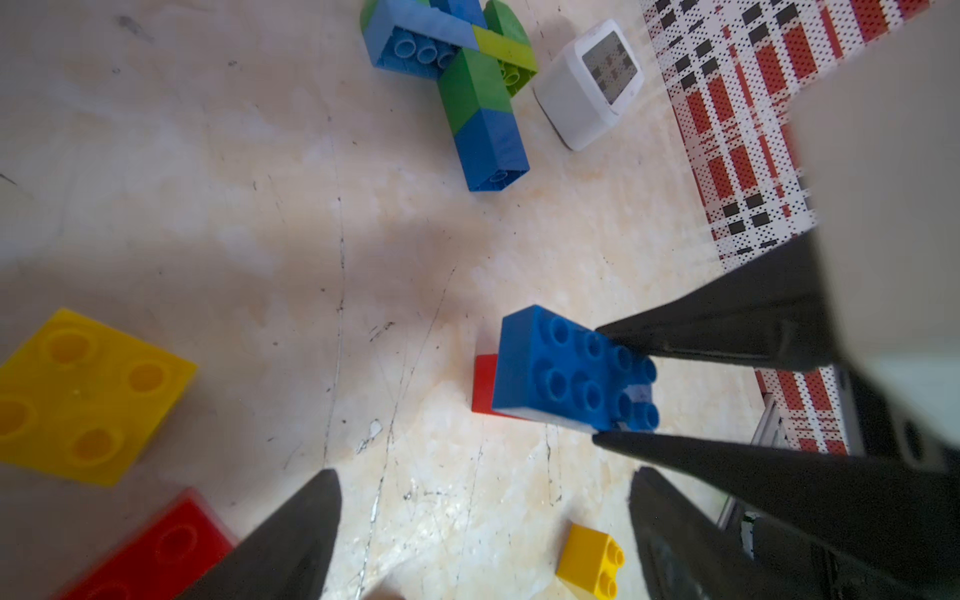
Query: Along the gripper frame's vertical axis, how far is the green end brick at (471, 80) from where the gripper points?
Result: 10.6 cm up.
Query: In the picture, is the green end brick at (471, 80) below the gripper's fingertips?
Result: No.
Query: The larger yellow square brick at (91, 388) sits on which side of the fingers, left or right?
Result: Left.
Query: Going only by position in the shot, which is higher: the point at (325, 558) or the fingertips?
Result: The fingertips.
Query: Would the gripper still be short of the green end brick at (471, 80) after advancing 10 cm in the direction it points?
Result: Yes.
